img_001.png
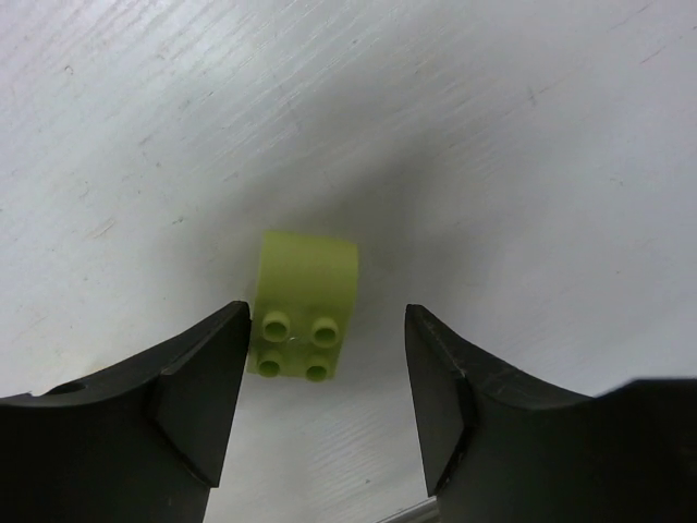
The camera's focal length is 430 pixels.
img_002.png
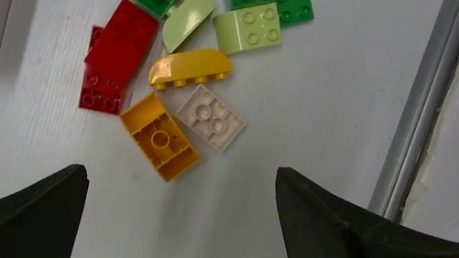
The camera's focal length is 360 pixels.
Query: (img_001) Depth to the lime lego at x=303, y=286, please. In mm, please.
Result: ~130 millimeters.
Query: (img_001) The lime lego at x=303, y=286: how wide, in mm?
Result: ~31 millimeters.
